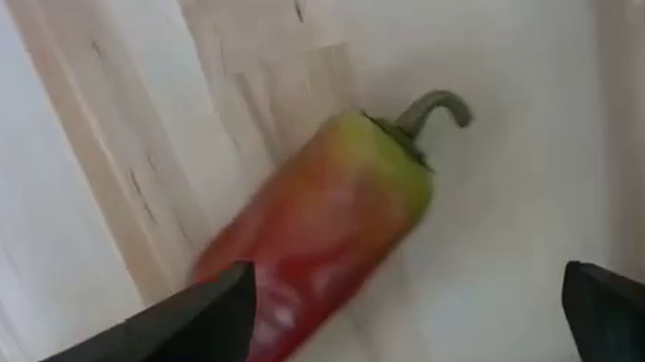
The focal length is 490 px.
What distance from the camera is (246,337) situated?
0.326 feet

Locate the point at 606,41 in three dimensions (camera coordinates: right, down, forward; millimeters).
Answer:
(90, -44, 148)

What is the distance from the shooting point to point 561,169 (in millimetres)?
159

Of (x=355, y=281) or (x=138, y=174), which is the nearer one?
(x=355, y=281)

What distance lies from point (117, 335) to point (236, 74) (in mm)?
95

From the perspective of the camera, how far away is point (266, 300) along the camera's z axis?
13.6 cm

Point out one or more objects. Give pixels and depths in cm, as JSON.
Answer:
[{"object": "red pepper", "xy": [319, 230], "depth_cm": 13.0}]

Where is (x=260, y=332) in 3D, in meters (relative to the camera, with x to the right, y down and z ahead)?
(-0.017, 0.043, 0.139)

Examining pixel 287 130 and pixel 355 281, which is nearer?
pixel 355 281

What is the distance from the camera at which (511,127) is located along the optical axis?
0.509 ft

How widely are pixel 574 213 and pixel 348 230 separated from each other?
0.09 meters

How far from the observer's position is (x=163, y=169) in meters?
0.16

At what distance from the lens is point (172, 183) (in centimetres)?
16.0

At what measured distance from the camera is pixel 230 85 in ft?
0.50

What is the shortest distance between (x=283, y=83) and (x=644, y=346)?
0.12m

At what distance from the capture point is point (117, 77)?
0.15m

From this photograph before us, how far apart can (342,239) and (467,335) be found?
80 mm
